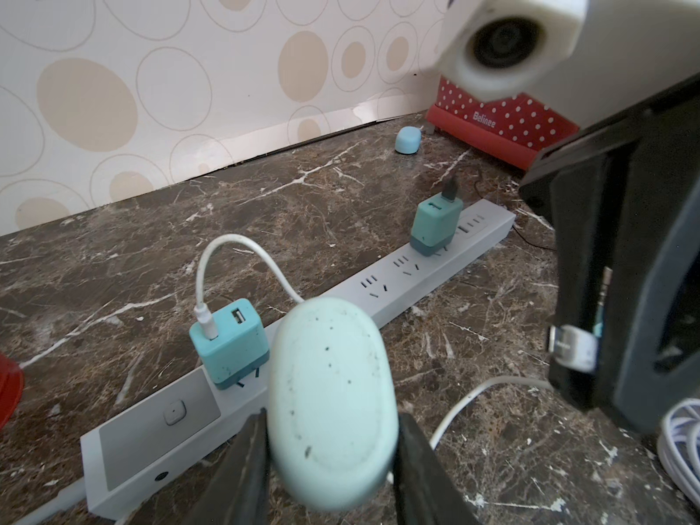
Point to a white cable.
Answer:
(201, 313)

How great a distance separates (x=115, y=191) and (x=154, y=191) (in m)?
0.07

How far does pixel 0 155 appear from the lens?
1.081ft

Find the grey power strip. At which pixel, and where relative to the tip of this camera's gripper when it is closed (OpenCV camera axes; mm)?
(394, 282), offset (46, -33, 175)

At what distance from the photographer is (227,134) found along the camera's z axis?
1.645ft

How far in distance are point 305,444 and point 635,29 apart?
0.14 m

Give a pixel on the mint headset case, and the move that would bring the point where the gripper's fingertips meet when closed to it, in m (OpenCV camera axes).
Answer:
(330, 400), offset (0.001, -0.014, -0.013)

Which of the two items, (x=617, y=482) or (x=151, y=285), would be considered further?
(x=151, y=285)

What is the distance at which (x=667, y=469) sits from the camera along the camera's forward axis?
0.21 meters

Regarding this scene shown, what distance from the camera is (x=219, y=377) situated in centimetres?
18.2

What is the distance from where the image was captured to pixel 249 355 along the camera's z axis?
7.44 inches

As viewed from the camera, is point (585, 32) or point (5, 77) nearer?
point (585, 32)

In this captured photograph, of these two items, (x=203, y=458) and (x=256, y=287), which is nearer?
(x=203, y=458)

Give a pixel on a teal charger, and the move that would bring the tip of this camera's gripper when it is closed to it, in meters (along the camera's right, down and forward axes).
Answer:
[231,350], offset (-0.066, 0.000, 0.080)

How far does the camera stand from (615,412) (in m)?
0.09

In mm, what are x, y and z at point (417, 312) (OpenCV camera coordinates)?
(64, 45, 288)

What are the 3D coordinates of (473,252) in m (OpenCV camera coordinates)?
(0.129, -0.010, 0.322)

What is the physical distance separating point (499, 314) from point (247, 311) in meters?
0.23

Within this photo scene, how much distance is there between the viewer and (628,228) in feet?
0.31

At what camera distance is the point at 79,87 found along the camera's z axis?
35.1cm

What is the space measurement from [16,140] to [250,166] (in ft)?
0.94
